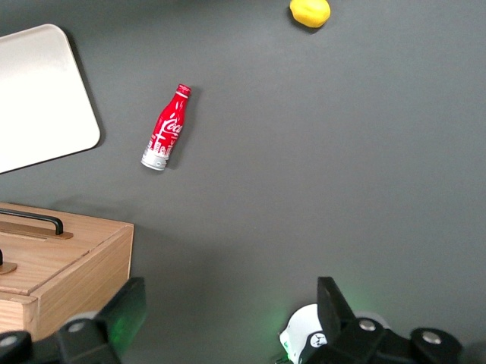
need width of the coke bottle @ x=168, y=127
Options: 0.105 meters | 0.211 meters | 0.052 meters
0.052 meters

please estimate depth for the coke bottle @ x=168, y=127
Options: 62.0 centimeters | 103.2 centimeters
62.0 centimeters

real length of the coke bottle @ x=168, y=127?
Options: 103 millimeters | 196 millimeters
196 millimeters

